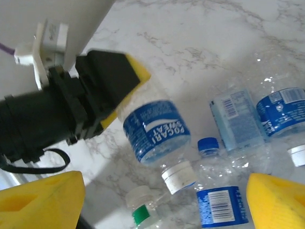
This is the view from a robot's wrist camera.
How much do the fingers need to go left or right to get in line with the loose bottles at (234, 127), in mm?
I'd say 88mm right.
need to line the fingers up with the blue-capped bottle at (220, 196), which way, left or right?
Right!
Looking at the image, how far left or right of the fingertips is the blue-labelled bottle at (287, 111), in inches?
Estimate: 5.6in right.
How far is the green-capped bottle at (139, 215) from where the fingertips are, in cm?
Close to 24.3cm.
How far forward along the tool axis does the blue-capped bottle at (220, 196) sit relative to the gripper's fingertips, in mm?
Around 112mm forward.
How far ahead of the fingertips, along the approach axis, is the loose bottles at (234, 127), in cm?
16.5cm more.
